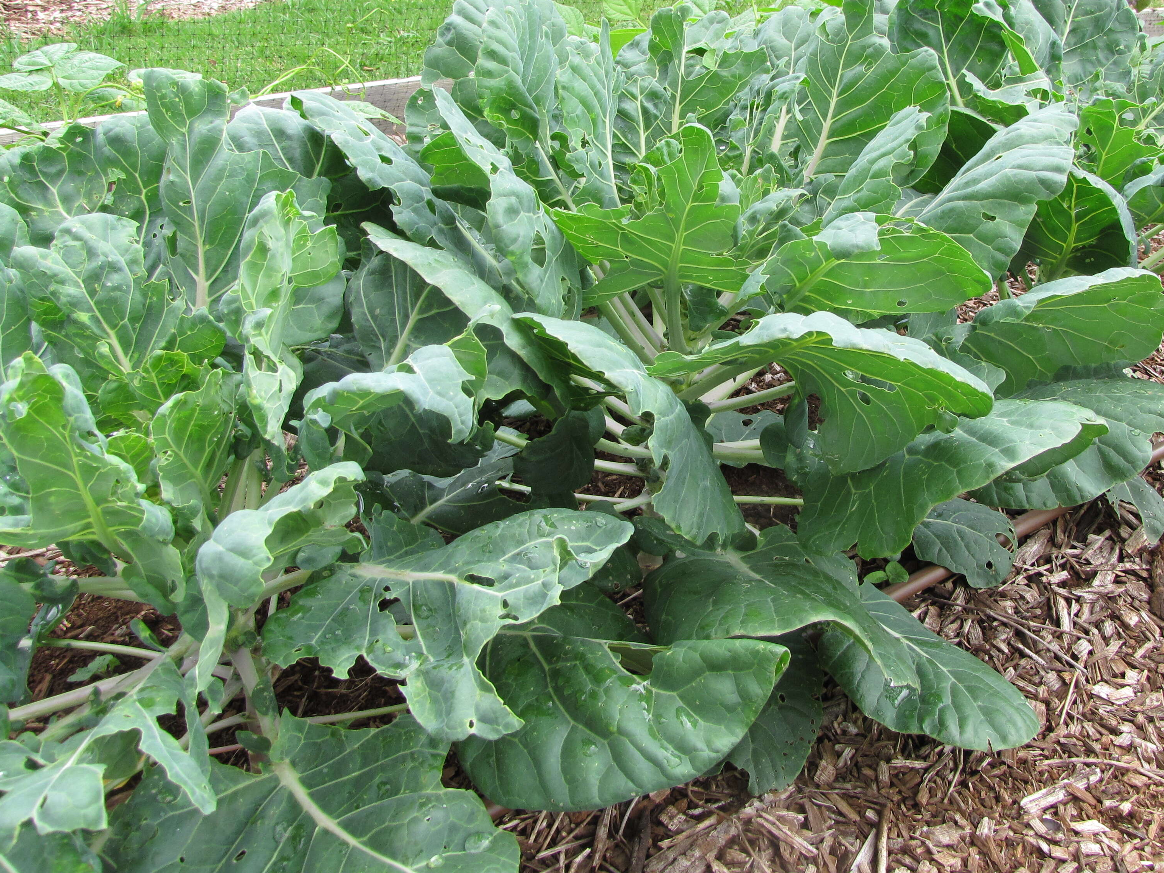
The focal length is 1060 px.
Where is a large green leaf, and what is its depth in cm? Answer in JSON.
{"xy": [443, 607], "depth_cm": 80.5}
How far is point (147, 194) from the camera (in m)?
0.911
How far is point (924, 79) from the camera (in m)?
0.974
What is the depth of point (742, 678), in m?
0.805
